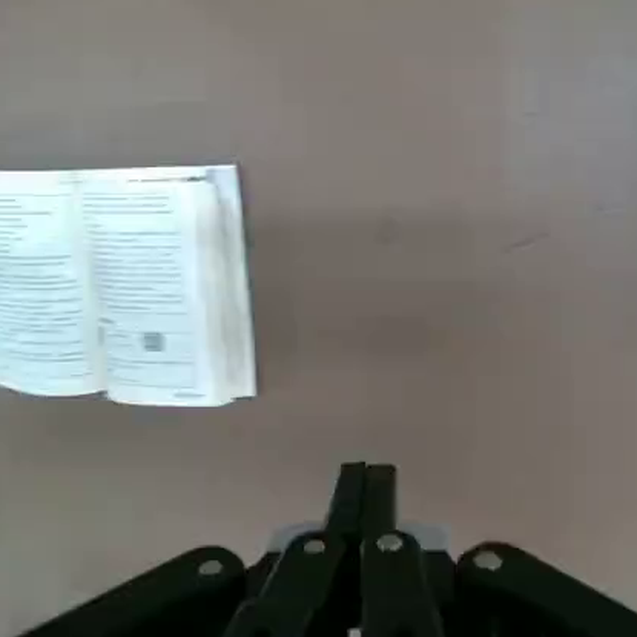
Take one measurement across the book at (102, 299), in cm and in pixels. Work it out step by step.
Real size ≈ 23.6 cm
Edge pixels: (100, 171), (105, 392)
Size in pixels = √((105 - 100)² + (392 - 171)²) = 221 px
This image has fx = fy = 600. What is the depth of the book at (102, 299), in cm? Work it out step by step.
Distance = focal length × real size / size in pixels = 600 × 23.6 / 221 = 64.1 cm
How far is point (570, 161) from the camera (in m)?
0.52
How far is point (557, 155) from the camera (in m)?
0.52
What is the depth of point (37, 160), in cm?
62.3
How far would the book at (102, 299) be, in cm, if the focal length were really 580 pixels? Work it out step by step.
Distance = focal length × real size / size in pixels = 580 × 23.6 / 221 = 61.9 cm
